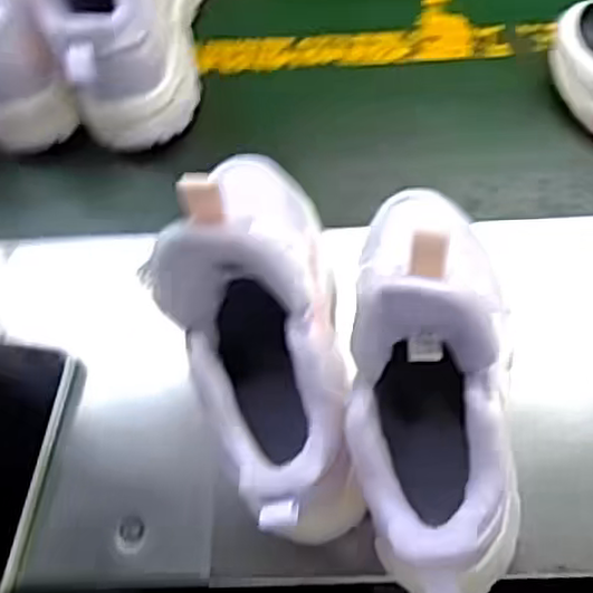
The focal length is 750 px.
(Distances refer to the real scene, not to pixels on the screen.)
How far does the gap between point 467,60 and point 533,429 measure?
309 mm

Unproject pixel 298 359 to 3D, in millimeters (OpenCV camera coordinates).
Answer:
(3, 32, 374)

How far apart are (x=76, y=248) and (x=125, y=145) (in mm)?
89

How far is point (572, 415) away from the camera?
451 millimetres

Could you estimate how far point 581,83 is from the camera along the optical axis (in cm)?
52.7

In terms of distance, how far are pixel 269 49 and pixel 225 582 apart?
1.363ft

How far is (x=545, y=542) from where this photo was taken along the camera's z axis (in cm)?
42.2

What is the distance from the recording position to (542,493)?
0.437 meters

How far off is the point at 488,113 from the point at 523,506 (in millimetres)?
304

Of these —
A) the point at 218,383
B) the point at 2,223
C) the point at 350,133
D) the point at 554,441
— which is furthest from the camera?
the point at 2,223

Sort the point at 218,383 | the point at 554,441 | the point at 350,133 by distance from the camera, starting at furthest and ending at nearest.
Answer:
the point at 350,133 > the point at 554,441 > the point at 218,383

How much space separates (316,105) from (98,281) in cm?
22.2

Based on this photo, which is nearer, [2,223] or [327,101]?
[327,101]

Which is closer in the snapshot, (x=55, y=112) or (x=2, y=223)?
(x=55, y=112)

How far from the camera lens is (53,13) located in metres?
0.553

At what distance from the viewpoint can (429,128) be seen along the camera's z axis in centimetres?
57.8

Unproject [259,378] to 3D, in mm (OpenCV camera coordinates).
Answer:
(-22, 55, 496)

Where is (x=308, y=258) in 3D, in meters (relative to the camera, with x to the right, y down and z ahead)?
(0.009, -0.021, 0.445)

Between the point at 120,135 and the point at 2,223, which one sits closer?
the point at 120,135

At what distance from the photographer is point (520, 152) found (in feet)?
1.829

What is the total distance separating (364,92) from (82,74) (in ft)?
0.689

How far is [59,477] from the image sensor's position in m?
0.509

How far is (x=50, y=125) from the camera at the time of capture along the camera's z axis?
24.00 inches
